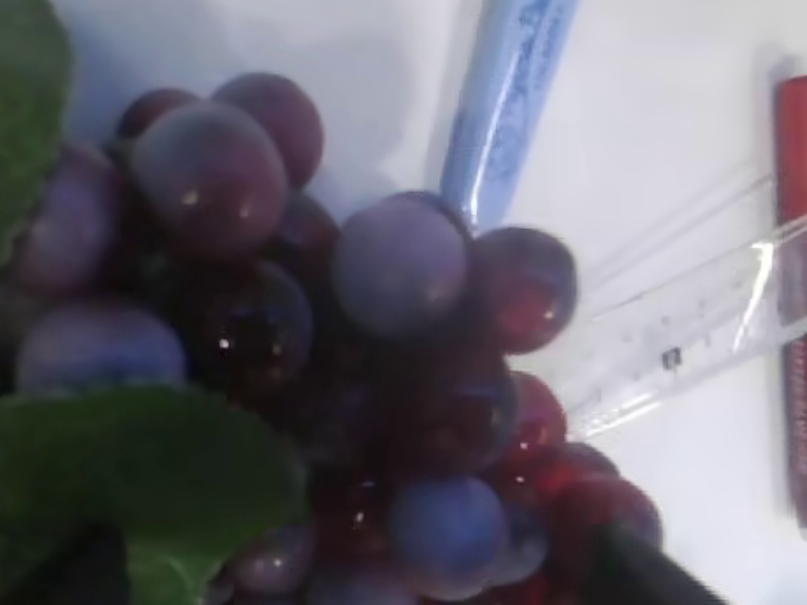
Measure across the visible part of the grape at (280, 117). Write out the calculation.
Real size ~ 1.6 cm
Edges: (243, 76), (319, 161)
Size in the image = sqrt((319 - 243)**2 + (161 - 76)**2) = 114 px
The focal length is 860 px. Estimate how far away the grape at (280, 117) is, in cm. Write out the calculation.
Distance = focal length * real size / size in the image = 860 * 1.6 / 114 = 12.1 cm
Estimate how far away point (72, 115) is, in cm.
14.0
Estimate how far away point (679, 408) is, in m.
0.22
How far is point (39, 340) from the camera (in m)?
0.10
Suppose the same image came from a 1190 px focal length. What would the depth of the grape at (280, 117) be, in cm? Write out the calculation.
Distance = focal length * real size / size in the image = 1190 * 1.6 / 114 = 16.7 cm
